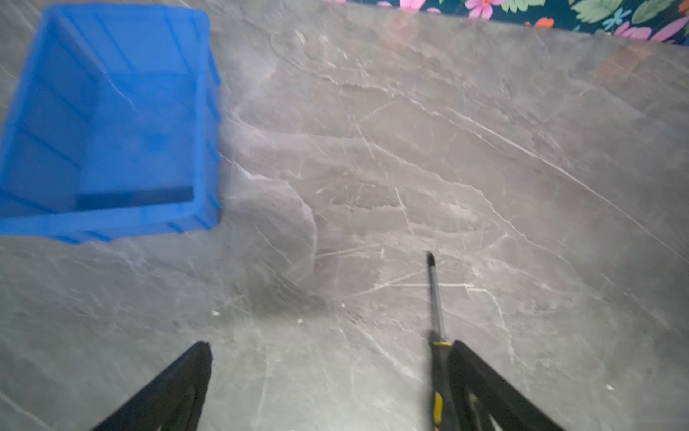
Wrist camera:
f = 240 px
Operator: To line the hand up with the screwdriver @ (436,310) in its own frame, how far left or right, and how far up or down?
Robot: Aligning the claw with the screwdriver @ (436,310) in the gripper's frame takes 0.096 meters to the right and 0.082 meters down.
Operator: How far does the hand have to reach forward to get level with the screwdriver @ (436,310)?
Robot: The fingertips would draw even with the screwdriver @ (436,310) after a forward move of 0.098 meters.
